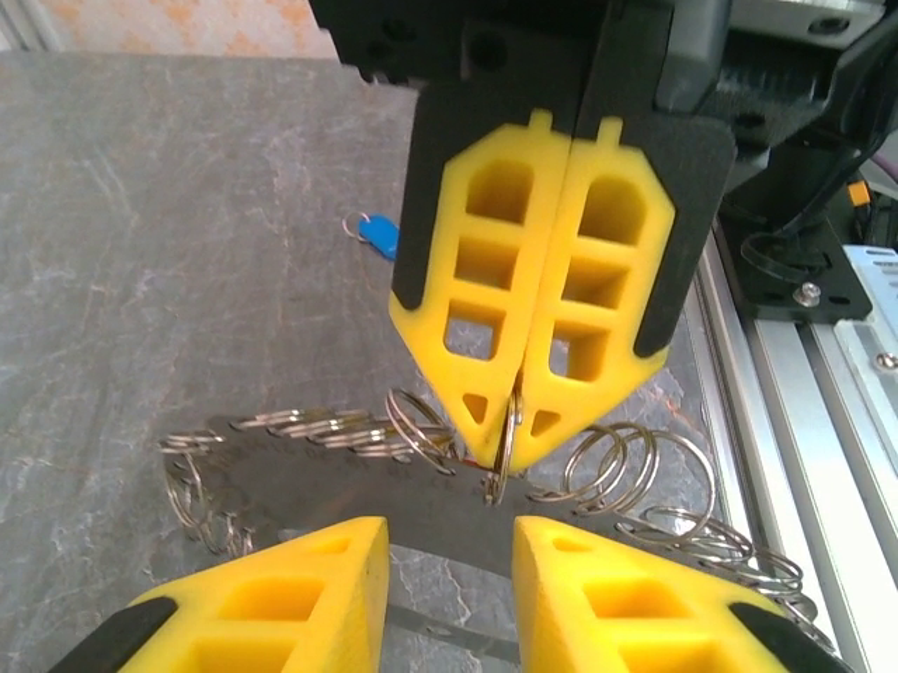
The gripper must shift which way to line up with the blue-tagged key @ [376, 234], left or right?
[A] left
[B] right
[A] left
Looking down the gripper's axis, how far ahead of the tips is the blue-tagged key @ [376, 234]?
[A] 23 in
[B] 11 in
[B] 11 in
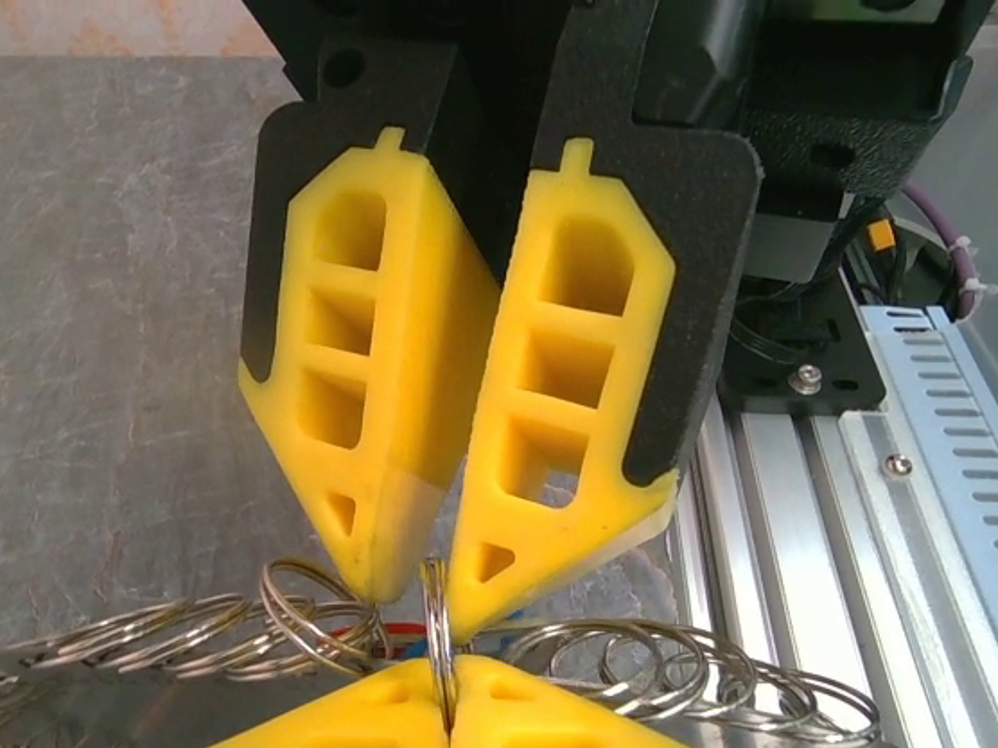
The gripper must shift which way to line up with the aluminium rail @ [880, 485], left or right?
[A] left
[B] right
[B] right
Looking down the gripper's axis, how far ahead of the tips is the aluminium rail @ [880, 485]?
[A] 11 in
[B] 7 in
[B] 7 in
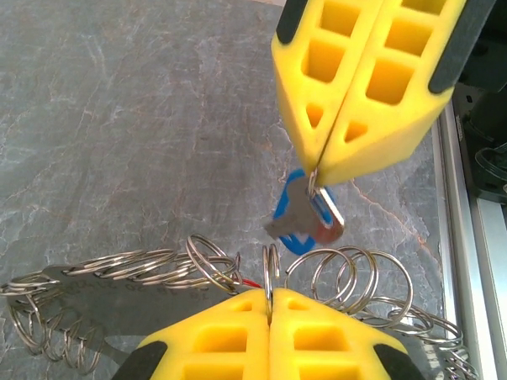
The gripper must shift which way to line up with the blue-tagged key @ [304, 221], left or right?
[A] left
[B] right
[B] right
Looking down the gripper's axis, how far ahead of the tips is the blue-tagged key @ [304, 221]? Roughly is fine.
1 in
